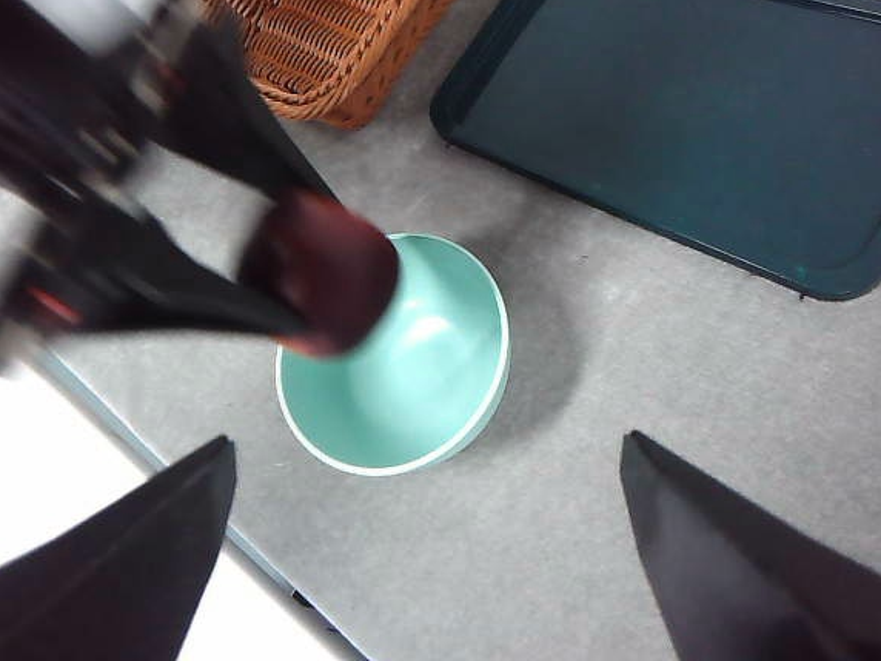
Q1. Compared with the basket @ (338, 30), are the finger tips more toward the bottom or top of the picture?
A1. bottom

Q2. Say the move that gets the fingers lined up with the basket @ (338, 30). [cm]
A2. 6.5cm left, then 6.5cm up

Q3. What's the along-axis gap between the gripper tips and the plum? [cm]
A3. 12.1cm

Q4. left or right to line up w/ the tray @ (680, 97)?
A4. right

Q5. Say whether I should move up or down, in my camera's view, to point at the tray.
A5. up

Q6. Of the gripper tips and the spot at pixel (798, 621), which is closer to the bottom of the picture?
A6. the spot at pixel (798, 621)

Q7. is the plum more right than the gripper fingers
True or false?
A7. false

